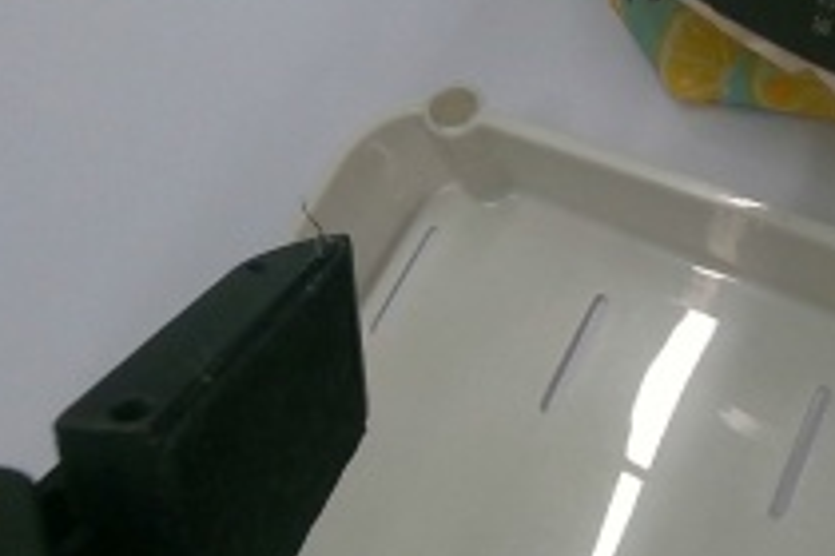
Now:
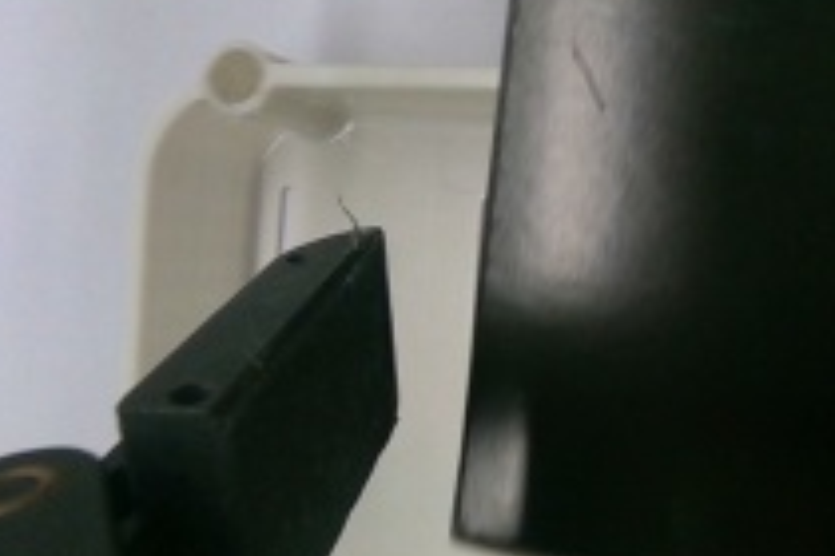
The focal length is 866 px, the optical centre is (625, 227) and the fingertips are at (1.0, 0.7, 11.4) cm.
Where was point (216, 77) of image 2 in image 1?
[437, 104]
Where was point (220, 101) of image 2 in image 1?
[432, 121]
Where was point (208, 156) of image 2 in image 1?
[394, 170]
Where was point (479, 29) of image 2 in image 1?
[648, 162]
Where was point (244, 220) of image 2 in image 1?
[386, 242]
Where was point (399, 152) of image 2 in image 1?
[538, 232]
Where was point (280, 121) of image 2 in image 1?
[461, 166]
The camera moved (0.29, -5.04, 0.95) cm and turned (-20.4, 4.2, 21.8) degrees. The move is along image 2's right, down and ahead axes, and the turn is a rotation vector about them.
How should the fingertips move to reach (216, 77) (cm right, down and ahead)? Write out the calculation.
Match in image 1: (437, 104)
Lens distortion: small
With the camera's turn undone = (437, 104) rotated by (20.4, -4.2, -21.8) degrees = (246, -133)
Shift in y = -133 − 77 = -210 px
Pixels from centre = -133 − 227 = -360 px
Depth = (focal length × move down − pixels from centre × move ahead) / shift = (866 × (-5.04) − (-360) × 0.95) / (-210) = (-4364.64 − (-342)) / (-210) = -4022.64 / (-210) = 19.2 cm
Right of the camera = (x − centre x) × depth / focal length = (216 − 625) × 19.2 / 866 = -9.1 cm
Down from the camera = (y − centre y) × depth / focal length = (77 − 227) × 19.2 / 866 = -3.3 cm
From the fingertips = (right, down, depth) − fingertips = (-9.1, -3.3, 19.2) − (1.0, 0.7, 11.4) = (-10.1, -4.0, 7.8) cm
Is that point where the fingertips would close? no
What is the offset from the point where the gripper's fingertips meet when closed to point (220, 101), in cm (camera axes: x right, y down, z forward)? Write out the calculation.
Match in image 1: (432, 121)
Lens distortion: small
With the camera's turn undone = (432, 121) rotated by (20.4, -4.2, -21.8) degrees = (250, -112)
Shift in y = -112 − 101 = -213 px
Pixels from centre = -112 − 227 = -339 px
Depth = (focal length × move down − pixels from centre × move ahead) / shift = (866 × (-5.04) − (-339) × 0.95) / (-213) = (-4364.64 − (-322.05)) / (-213) = -4042.59 / (-213) = 19.0 cm
Right of the camera = (x − centre x) × depth / focal length = (220 − 625) × 19.0 / 866 = -8.9 cm
Down from the camera = (y − centre y) × depth / focal length = (101 − 227) × 19.0 / 866 = -2.8 cm
From the fingertips = (right, down, depth) − fingertips = (-8.9, -2.8, 19.0) − (1.0, 0.7, 11.4) = (-9.9, -3.5, 7.6) cm
Is that point where the fingertips would close? no
